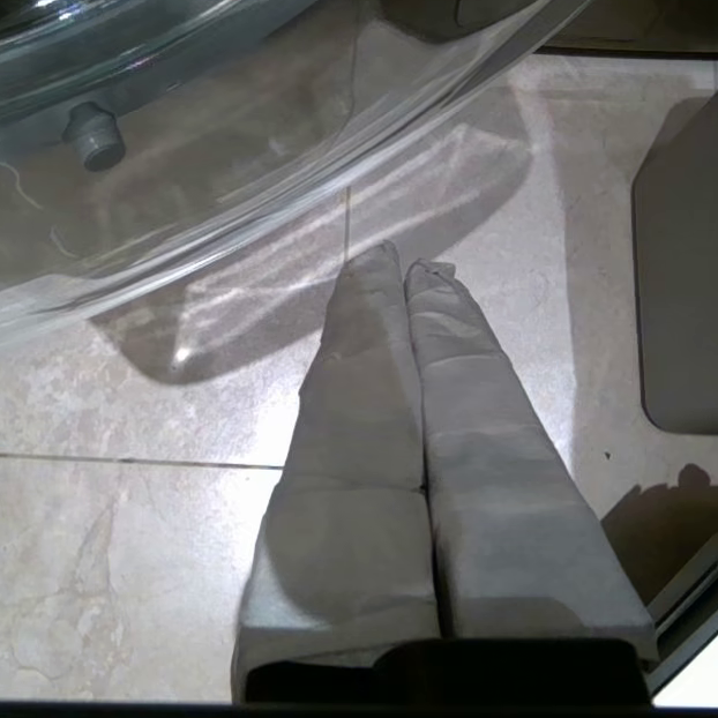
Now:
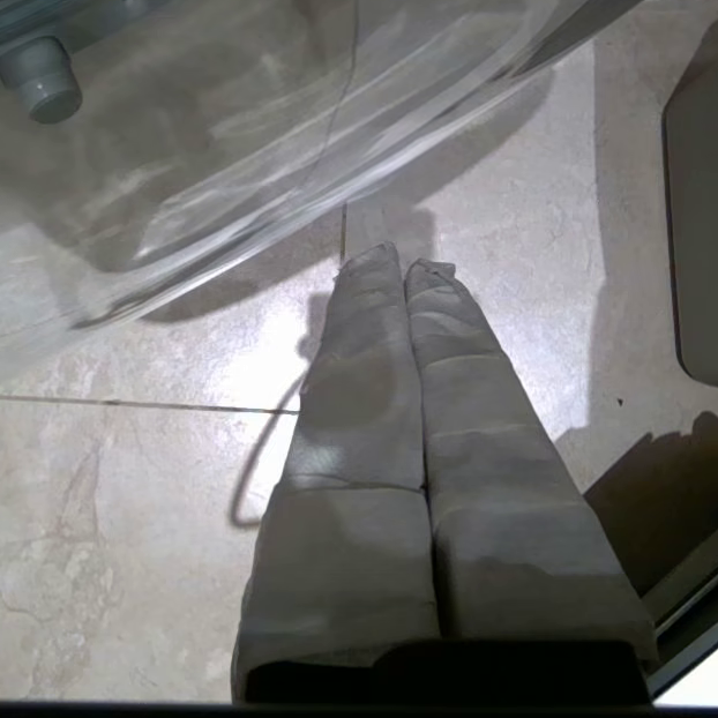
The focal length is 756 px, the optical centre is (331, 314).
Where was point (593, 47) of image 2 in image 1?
[565, 133]
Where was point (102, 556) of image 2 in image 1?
[113, 612]
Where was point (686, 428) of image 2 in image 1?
[672, 480]
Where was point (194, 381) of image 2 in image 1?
[205, 439]
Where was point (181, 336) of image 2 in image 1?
[194, 397]
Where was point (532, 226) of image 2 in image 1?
[518, 293]
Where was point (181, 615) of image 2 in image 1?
[189, 671]
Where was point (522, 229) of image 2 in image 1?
[508, 295]
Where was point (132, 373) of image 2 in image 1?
[147, 432]
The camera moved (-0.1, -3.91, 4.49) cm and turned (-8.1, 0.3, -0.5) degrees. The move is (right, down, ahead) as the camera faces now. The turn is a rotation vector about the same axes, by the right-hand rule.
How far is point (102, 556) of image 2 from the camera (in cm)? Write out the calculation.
In image 1: (113, 612)
Lens distortion: small
Corrected for the turn = (113, 612) rotated by (8.1, -0.3, 0.5) degrees = (116, 493)
Shift in y = 493 - 556 = -63 px
Pixels from centre = 493 - 314 = 179 px
Depth = (focal length * move down - pixels from centre * move ahead) / shift = (756 * (-3.91) - 179 * 4.49) / (-63) = (-2955.96 - 803.71) / (-63) = -3759.67 / (-63) = 59.7 cm
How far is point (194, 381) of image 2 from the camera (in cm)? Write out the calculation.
In image 1: (205, 439)
Lens distortion: small
Corrected for the turn = (205, 439) rotated by (8.1, -0.3, 0.5) degrees = (202, 330)
Shift in y = 330 - 381 = -51 px
Pixels from centre = 330 - 314 = 16 px
Depth = (focal length * move down - pixels from centre * move ahead) / shift = (756 * (-3.91) - 16 * 4.49) / (-51) = (-2955.96 - 71.84) / (-51) = -3027.8 / (-51) = 59.4 cm
